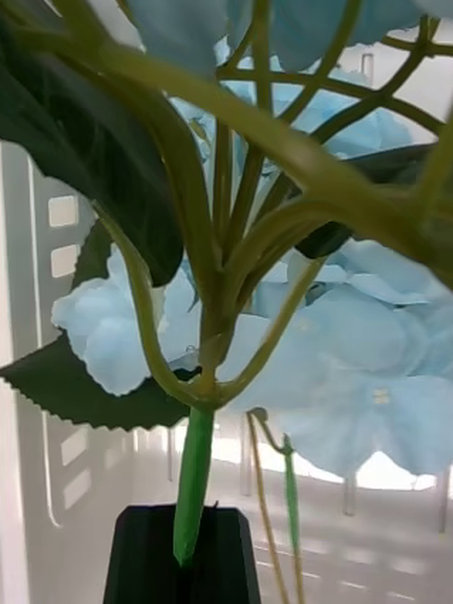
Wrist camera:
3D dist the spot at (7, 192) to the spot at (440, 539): 0.290 m
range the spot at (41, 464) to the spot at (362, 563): 0.191 m
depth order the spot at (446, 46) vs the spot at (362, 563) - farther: the spot at (362, 563)
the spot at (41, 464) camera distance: 0.284 m
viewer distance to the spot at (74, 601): 0.310 m
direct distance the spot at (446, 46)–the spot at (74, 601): 0.340 m
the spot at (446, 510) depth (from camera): 0.320 m
